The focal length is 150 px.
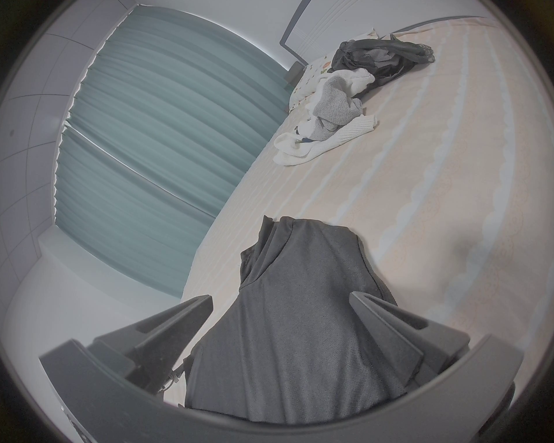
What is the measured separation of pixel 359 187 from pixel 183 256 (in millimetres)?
2074

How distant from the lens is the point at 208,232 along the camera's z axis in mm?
1317

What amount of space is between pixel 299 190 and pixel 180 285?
2.387m

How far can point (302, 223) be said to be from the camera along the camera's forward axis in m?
0.231

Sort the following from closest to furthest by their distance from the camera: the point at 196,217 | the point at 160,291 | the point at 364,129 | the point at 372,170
the point at 372,170 < the point at 364,129 < the point at 196,217 < the point at 160,291

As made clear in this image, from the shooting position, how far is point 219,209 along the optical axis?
158.3 centimetres

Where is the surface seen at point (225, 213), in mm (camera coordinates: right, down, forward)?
(-349, -56, 991)

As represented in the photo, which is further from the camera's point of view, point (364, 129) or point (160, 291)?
point (160, 291)

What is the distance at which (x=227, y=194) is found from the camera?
1.540 meters

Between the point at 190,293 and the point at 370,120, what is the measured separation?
1.095m

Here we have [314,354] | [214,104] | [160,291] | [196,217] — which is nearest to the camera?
[314,354]

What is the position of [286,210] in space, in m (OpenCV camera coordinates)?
(0.021, -0.023, 0.319)

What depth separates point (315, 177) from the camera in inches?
11.37

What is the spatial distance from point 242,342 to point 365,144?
1.194 feet

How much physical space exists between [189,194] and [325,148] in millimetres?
1519

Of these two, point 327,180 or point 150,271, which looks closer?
point 327,180

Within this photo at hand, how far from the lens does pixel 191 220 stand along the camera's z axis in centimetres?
154.7

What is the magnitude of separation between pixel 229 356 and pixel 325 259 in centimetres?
22.8

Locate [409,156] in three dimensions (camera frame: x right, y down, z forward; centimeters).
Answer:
(16.1, -8.0, 13.7)

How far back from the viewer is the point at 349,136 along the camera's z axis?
244 mm

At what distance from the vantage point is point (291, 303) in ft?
0.540

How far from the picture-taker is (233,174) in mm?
1469

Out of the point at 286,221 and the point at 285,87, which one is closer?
the point at 286,221
